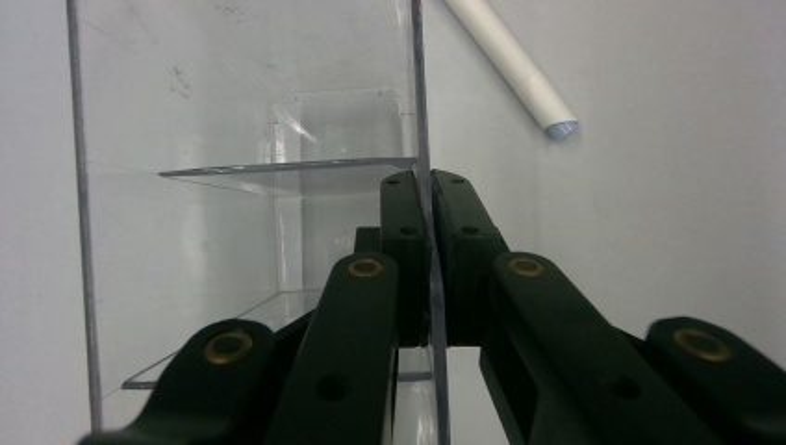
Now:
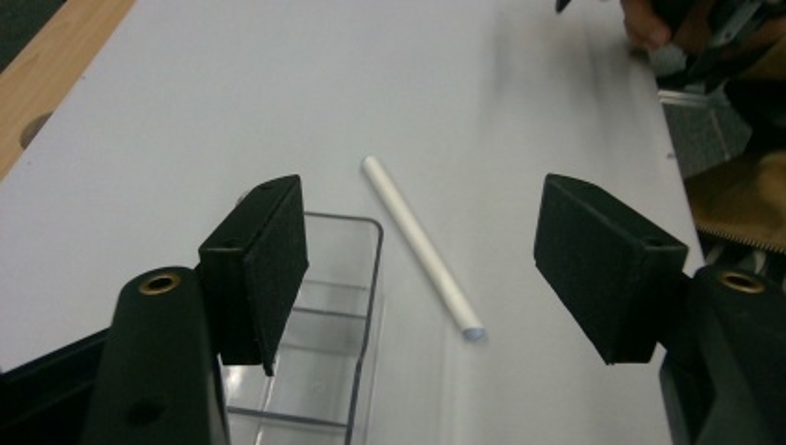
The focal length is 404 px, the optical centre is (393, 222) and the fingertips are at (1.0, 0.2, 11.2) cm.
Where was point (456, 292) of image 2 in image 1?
[532, 72]
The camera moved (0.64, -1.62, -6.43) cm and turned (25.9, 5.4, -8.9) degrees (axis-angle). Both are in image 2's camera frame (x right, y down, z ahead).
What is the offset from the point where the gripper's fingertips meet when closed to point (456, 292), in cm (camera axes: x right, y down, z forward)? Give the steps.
In image 1: (532, 72)
Lens distortion: small
Without the rotation = (532, 72) rotated by (-25.9, -5.4, 8.9) degrees = (491, 280)
Shift in x = 491 - 456 = 35 px
Pixels from centre = 491 - 393 = 98 px
Depth = (focal length * move right - pixels from centre * move ahead) / shift = (404 * 0.64 - 98 * (-6.43)) / 35 = (258.56 - (-630.14)) / 35 = 888.7 / 35 = 25.4 cm
Right of the camera = (x - centre x) * depth / focal length = (456 - 393) * 25.4 / 404 = 4.0 cm
Down from the camera = (y - centre y) * depth / focal length = (292 - 222) * 25.4 / 404 = 4.4 cm
Offset = (right, down, depth) - fingertips = (4.0, 4.4, 25.4) - (1.0, 0.2, 11.2) = (3.0, 4.2, 14.2) cm
Between the fingers? no
